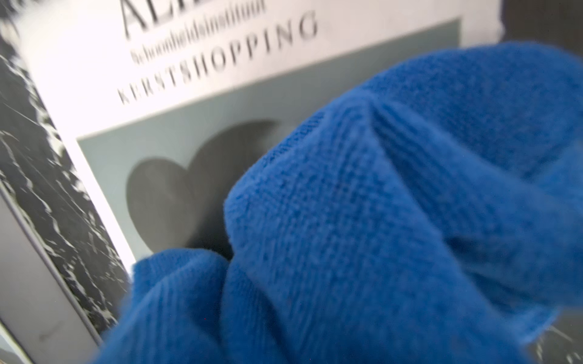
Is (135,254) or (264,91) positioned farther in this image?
(135,254)

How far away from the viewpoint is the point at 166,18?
0.278 feet

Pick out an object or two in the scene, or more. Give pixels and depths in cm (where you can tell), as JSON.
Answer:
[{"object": "cover", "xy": [158, 141], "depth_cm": 10.3}, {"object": "cloth", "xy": [378, 220]}]

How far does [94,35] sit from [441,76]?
0.143 meters

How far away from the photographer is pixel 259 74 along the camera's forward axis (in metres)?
0.084

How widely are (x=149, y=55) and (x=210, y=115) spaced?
0.036 meters

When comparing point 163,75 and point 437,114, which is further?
point 163,75

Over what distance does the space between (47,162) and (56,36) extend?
0.070 meters

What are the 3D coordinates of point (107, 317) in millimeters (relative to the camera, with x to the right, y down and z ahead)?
(-152, 107, 174)

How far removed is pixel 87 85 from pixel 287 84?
0.331ft

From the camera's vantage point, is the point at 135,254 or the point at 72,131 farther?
the point at 135,254

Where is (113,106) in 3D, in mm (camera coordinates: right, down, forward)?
(-86, -36, 102)

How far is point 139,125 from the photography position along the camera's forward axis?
0.102 meters

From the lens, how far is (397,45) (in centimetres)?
7.2

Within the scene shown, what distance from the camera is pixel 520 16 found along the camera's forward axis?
0.210 ft

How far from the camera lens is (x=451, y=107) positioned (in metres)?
0.064

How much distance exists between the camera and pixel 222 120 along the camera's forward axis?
0.093 m

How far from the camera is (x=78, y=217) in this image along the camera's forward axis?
0.135 metres
